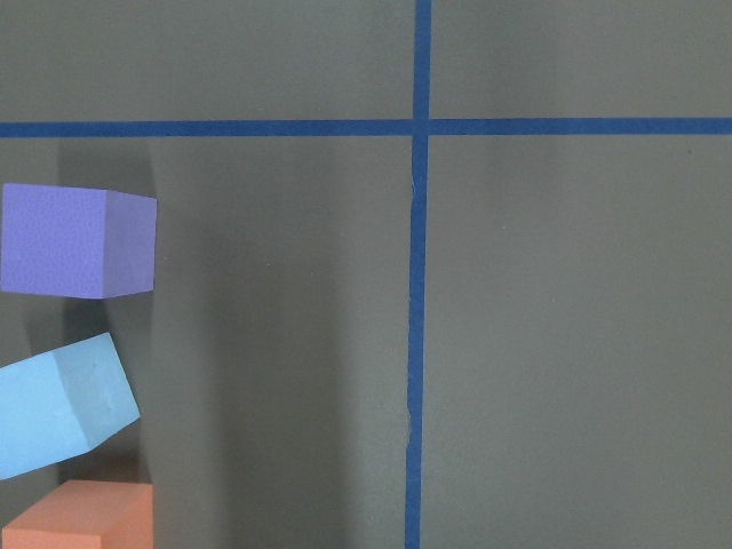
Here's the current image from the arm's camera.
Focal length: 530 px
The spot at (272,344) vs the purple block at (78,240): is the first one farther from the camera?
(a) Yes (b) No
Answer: (a) Yes
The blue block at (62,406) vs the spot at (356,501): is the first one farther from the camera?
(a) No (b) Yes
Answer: (a) No
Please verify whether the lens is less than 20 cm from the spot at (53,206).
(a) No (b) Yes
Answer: (a) No
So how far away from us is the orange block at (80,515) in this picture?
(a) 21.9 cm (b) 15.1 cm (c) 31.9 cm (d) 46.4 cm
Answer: (c) 31.9 cm
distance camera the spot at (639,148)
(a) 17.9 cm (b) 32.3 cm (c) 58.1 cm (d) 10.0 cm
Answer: (b) 32.3 cm
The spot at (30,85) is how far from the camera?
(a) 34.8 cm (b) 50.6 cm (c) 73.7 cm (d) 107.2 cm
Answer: (a) 34.8 cm
